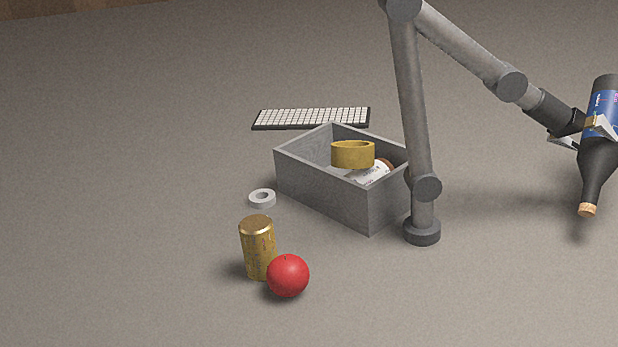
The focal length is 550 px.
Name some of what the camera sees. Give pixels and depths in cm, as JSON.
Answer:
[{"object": "bottle", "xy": [598, 146], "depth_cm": 106.1}, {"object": "can", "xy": [257, 245], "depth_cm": 102.6}]

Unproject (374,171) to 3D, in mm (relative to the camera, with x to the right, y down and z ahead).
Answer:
(149, -5, 1244)

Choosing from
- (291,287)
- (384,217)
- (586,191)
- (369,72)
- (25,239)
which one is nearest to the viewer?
(291,287)

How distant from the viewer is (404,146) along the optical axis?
1.25m

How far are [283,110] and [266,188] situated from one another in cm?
48.2

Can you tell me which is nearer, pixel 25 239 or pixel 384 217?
pixel 384 217

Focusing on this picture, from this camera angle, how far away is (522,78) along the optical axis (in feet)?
3.24

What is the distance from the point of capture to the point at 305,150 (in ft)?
4.49

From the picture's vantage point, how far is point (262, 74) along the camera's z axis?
213.3cm

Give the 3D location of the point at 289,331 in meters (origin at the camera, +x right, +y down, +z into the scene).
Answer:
(-0.034, 0.276, 0.956)

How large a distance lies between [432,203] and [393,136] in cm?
49.8

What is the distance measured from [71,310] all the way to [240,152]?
662 mm

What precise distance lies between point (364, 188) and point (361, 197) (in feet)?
0.08

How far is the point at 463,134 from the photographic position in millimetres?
1537

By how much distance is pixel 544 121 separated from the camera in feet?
3.42

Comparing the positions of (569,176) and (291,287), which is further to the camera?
(569,176)

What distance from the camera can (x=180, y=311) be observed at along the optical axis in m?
1.02

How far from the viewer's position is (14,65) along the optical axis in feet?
8.38
